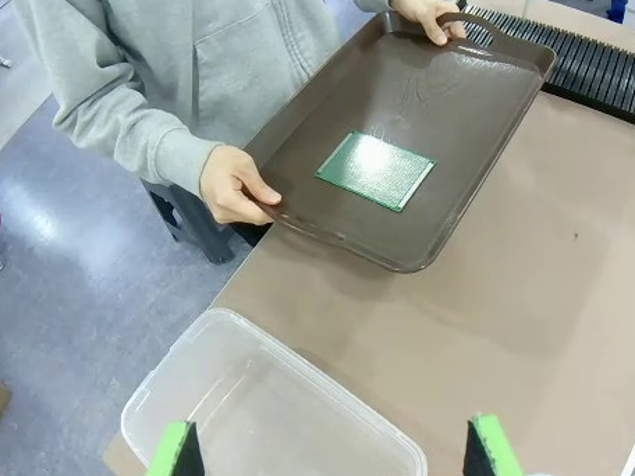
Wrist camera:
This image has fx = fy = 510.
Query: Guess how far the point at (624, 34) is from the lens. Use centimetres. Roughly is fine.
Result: 82 cm
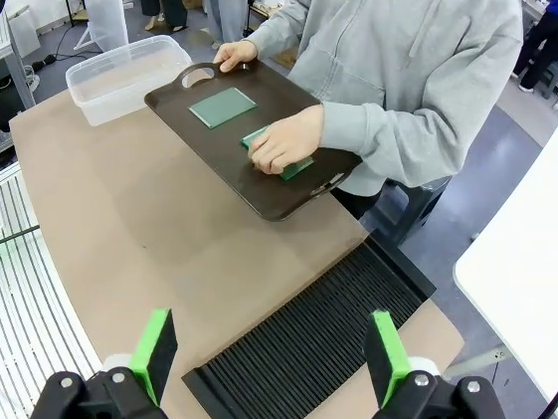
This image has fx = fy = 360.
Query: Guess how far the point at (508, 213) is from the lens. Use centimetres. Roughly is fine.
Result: 86 cm
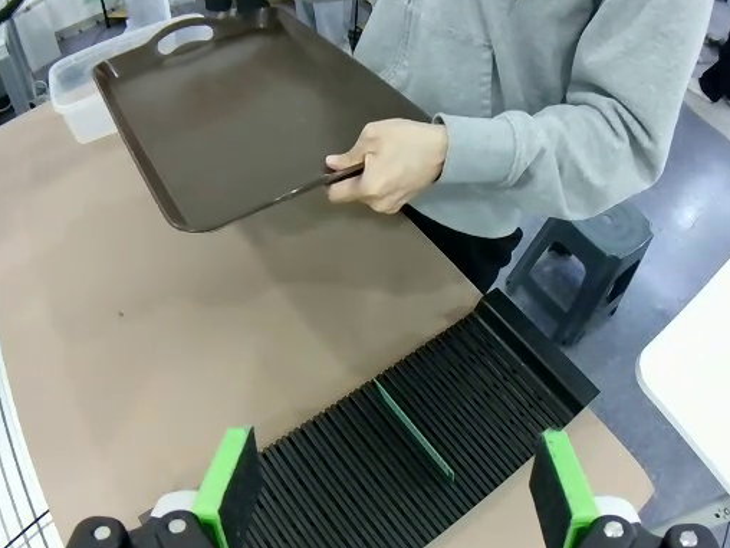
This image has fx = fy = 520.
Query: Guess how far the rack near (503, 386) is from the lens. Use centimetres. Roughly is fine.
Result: 56 cm
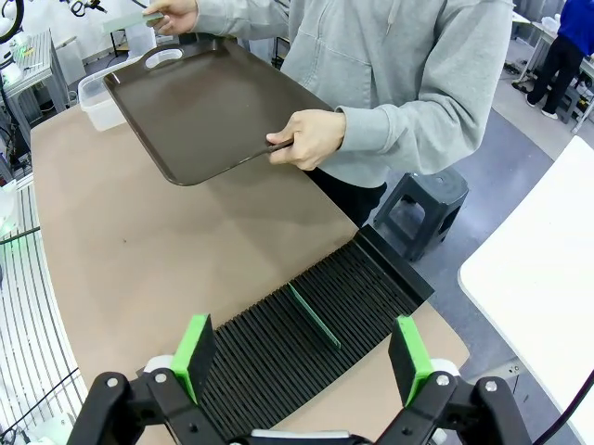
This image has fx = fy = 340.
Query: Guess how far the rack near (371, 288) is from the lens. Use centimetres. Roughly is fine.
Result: 57 cm
